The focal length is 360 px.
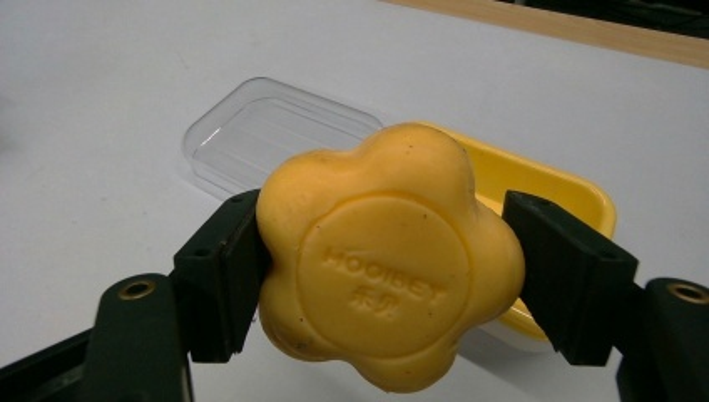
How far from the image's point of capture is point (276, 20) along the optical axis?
377 mm

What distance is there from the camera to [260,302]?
0.084 metres

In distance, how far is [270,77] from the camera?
32.0 centimetres

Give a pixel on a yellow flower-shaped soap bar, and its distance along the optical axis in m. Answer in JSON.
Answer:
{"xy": [388, 255], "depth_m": 0.072}

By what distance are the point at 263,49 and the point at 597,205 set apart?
305 mm

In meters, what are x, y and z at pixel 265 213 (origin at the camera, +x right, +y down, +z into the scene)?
(-0.019, 0.003, 0.078)

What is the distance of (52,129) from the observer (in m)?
0.300

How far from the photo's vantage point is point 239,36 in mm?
364

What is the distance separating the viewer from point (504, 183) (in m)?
0.212

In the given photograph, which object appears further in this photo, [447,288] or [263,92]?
[263,92]

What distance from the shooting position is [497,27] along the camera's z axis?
1.128 feet

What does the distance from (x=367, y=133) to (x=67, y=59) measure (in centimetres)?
32.2

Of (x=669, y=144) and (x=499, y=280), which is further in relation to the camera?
(x=669, y=144)

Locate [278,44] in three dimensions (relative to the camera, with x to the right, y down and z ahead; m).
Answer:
(-0.073, -0.151, 0.352)

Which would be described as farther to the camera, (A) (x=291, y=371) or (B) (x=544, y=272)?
(A) (x=291, y=371)

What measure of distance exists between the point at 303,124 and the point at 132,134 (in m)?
0.138

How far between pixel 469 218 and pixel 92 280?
23.4cm

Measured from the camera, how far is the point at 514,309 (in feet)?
0.509
